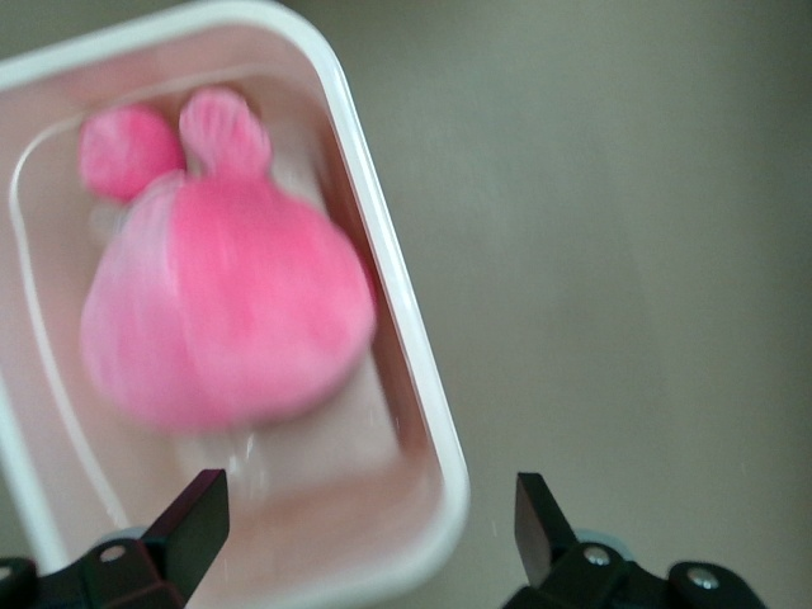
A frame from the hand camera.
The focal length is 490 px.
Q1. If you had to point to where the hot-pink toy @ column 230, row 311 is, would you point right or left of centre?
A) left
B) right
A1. A

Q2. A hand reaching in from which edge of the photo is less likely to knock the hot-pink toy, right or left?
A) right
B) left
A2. A

